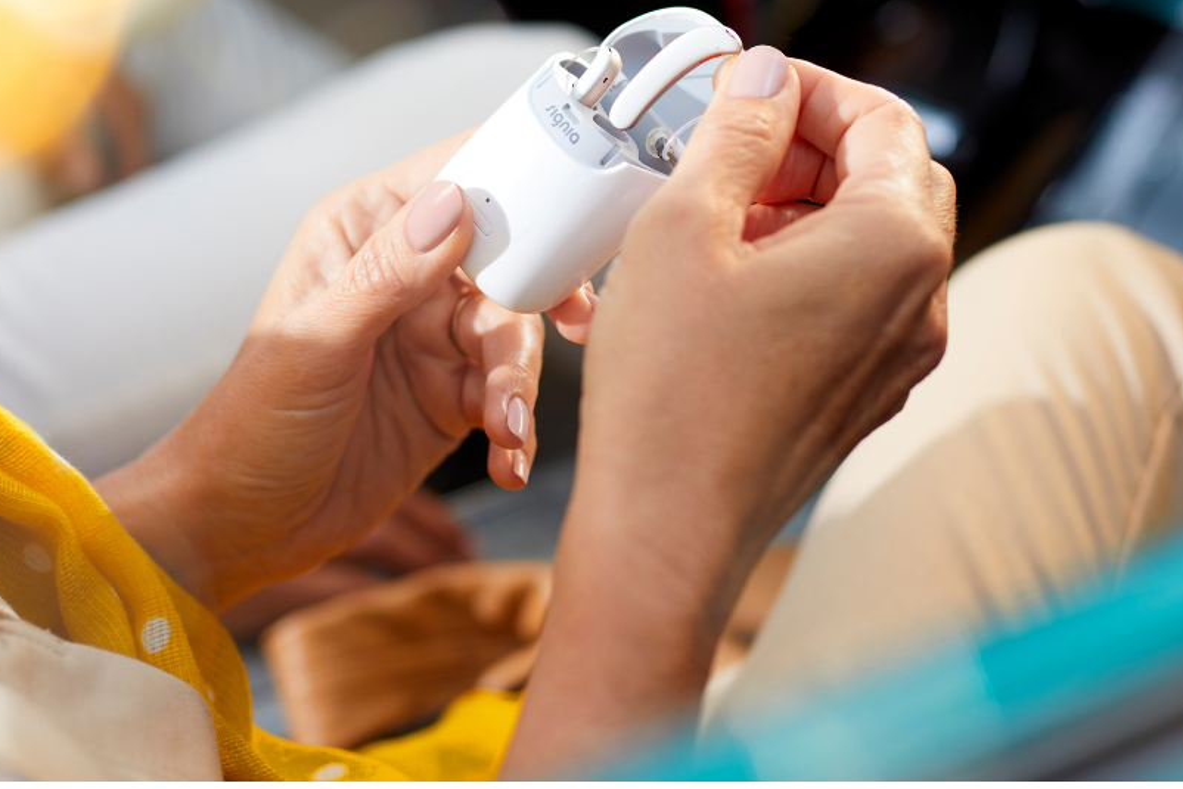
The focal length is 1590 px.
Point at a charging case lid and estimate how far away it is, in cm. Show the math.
Position in the image: (642, 52)
Endpoints: (660, 8), (664, 171)
Apparent size = √((664 - 660)² + (171 - 8)²) = 163 px
Actual size ≈ 3.7 cm
Distance = focal length × actual size / apparent size = 1590 × 3.7 / 163 = 36.1 cm
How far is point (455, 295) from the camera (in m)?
0.373
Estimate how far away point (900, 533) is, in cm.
41.5
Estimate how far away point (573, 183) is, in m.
0.347
